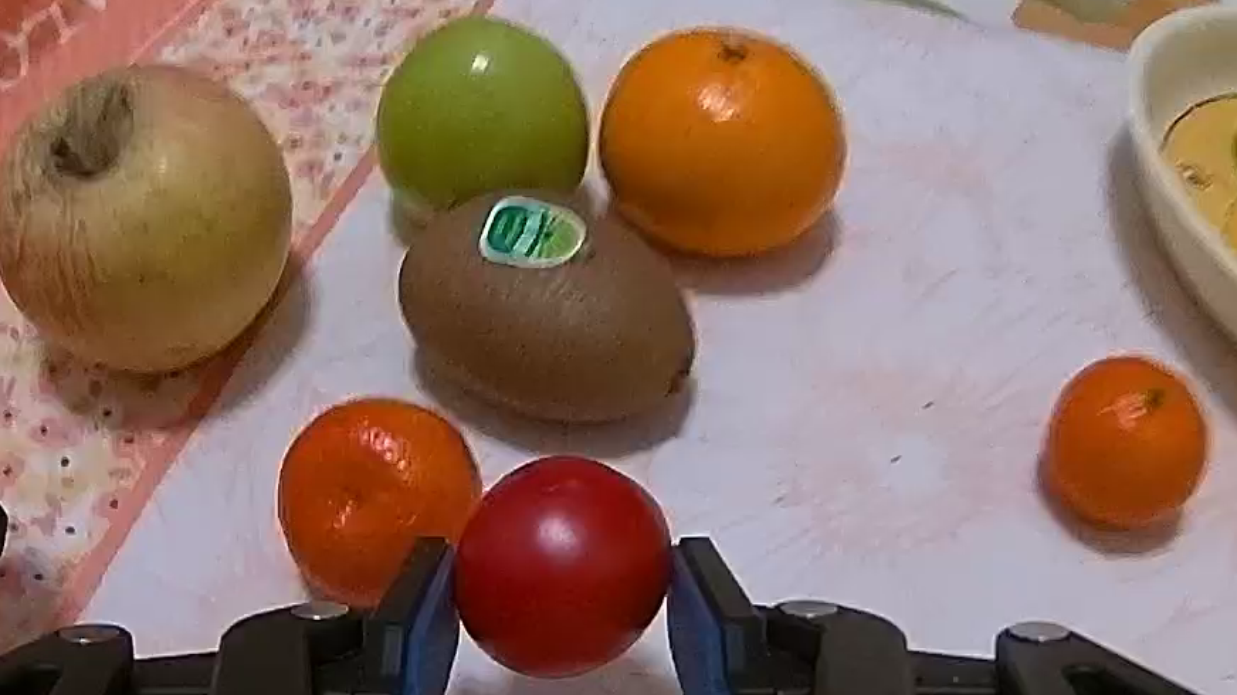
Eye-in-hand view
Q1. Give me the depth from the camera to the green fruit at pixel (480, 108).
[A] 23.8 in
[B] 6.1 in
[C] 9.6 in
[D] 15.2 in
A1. [C]

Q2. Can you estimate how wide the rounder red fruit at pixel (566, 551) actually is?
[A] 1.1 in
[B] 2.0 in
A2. [A]

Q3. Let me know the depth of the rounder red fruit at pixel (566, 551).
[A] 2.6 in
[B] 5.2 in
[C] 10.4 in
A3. [B]

